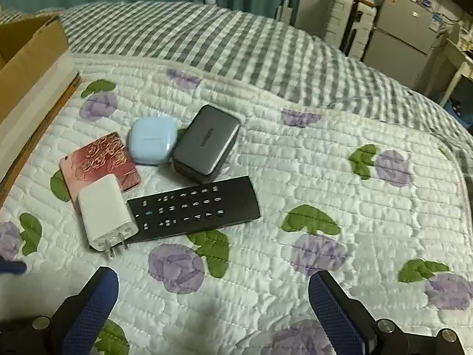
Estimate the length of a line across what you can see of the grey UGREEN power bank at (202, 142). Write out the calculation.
Real size ~ 4.2 cm
Endpoints: (184, 133), (227, 155)
Apparent size = sqrt((227 - 184)**2 + (155 - 133)**2) = 48 px
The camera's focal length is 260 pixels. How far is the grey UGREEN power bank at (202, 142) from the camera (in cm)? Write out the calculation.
Depth = focal length * real size / apparent size = 260 * 4.2 / 48 = 22.8 cm
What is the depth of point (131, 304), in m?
0.172
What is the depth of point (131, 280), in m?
0.181
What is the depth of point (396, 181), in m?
0.199
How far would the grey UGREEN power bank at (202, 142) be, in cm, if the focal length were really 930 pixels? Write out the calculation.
Depth = focal length * real size / apparent size = 930 * 4.2 / 48 = 81.4 cm
